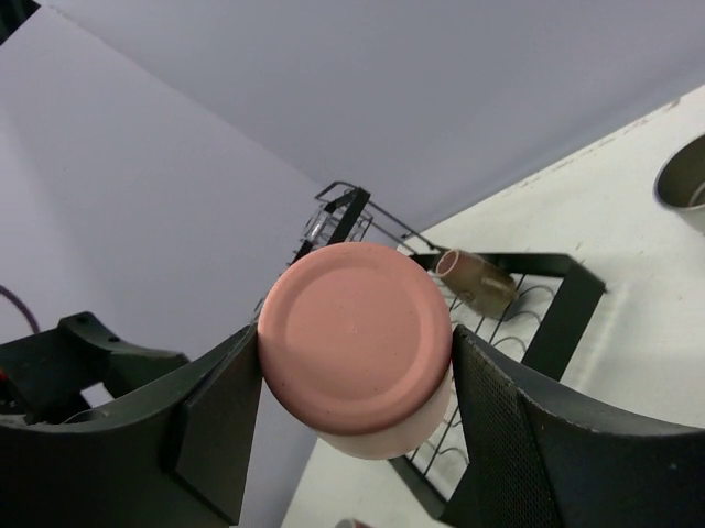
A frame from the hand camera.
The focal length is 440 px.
the spot at column 80, row 54 depth (cm): 88.1
distance camera to the spot at column 565, row 162 (cm): 63.6
the spot at column 318, row 231 distance from lens (cm): 60.9
the spot at column 597, row 306 distance from lens (cm): 44.9
Euclidean distance the spot at column 548, row 40 to the spot at column 80, row 54 (cm): 89.5
which nearer the spot at column 161, row 163 vs the spot at column 524, row 202: spot at column 524, row 202
camera depth of the spot at column 548, row 40 (cm): 54.2
